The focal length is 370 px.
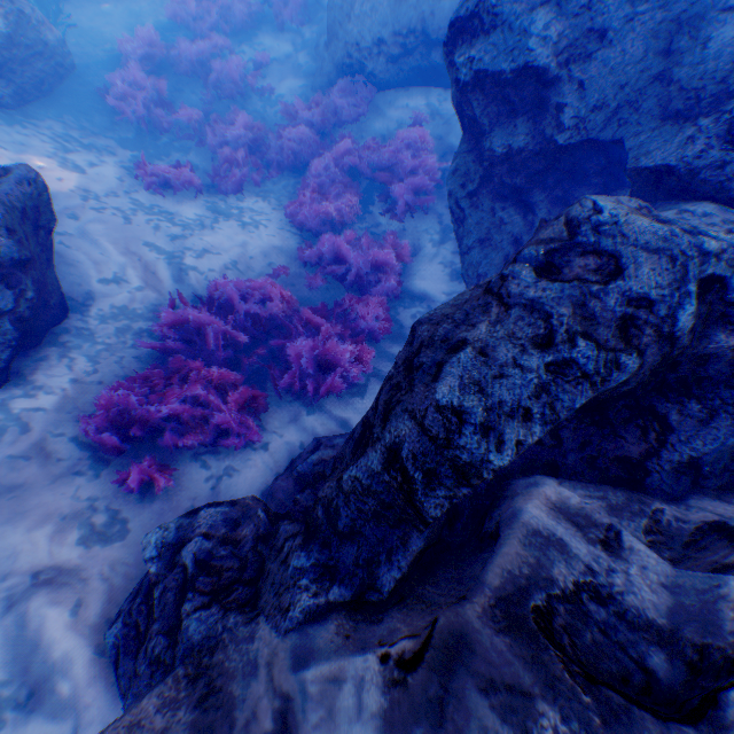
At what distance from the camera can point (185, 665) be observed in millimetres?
1979

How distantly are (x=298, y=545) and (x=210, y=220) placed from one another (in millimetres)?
7212

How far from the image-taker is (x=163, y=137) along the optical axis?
9.29 m

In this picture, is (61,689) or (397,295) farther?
(397,295)

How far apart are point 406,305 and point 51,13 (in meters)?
13.0

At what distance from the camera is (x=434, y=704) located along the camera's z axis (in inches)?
54.9

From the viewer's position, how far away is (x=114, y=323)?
5.41 metres

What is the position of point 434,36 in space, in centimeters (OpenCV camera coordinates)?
(147, -724, 803)

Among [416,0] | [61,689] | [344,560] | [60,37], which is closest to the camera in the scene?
[344,560]

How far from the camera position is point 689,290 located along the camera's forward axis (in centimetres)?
206

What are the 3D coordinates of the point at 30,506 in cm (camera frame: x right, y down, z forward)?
(-317, 131, 346)

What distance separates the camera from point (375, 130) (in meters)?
8.91

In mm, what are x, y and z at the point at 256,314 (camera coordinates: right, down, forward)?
(-1732, -816, 5742)

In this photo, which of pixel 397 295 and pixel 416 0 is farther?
pixel 416 0

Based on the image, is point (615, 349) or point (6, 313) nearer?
point (615, 349)

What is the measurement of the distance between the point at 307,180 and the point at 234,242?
2333 millimetres

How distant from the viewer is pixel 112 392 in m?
4.21

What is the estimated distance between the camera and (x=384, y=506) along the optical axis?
222cm

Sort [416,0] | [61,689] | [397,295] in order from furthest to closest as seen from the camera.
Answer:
[416,0]
[397,295]
[61,689]

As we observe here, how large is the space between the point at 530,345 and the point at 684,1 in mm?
4858

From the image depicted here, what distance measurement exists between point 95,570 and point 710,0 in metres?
8.17

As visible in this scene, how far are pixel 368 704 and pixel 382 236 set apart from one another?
7.23 meters

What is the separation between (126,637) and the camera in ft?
8.65
